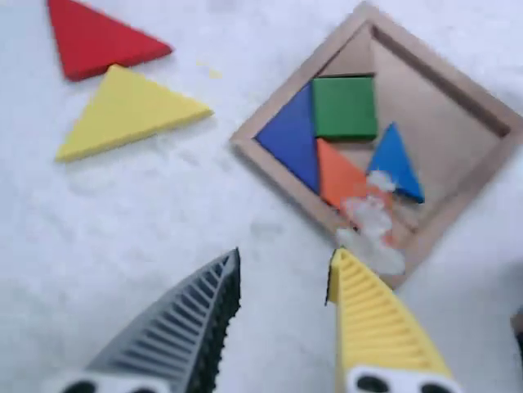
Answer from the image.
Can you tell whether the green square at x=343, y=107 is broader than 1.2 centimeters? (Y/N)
Y
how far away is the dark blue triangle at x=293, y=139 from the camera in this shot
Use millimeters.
190 millimeters
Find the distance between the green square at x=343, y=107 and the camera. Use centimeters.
18.9 centimeters
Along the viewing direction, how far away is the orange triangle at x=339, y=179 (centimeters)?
18.5 centimeters
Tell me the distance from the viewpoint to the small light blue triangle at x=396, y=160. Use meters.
0.189 meters
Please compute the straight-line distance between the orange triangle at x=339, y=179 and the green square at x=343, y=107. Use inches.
1.5 inches
